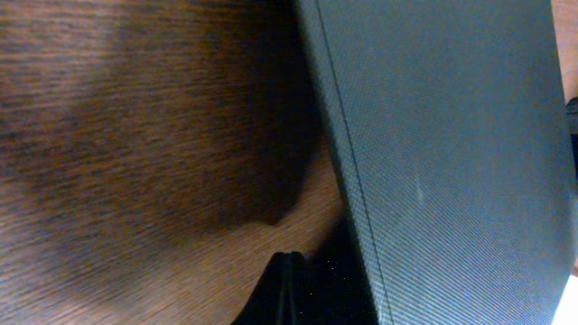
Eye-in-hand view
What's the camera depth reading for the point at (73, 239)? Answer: 6.5 cm
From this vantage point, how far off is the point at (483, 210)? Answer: 10.2 cm
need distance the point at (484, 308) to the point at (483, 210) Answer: 3.2 cm
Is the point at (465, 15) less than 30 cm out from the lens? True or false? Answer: true
